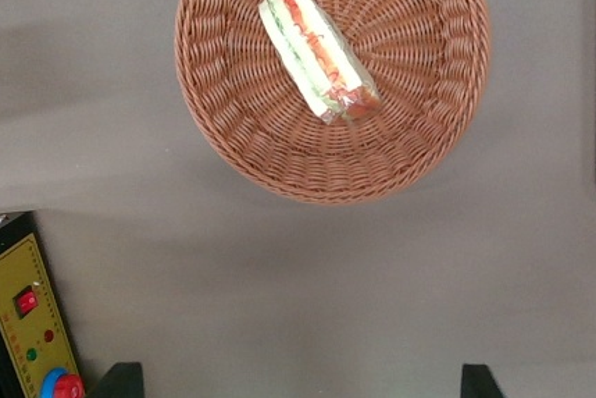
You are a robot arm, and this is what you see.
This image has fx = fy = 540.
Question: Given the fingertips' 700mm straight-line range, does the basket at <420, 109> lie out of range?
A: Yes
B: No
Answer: B

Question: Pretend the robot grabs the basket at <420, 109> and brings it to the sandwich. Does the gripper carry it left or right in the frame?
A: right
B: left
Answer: B

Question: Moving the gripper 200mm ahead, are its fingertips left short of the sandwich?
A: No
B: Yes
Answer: B

